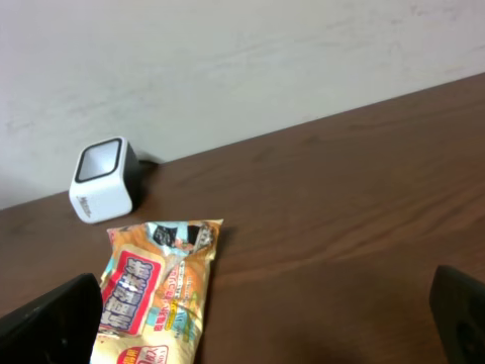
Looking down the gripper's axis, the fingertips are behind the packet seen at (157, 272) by 17.6 centimetres.
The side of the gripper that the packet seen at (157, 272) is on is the left.
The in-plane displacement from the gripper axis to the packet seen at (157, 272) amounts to 9.8 centimetres to the left and 13.9 centimetres down.
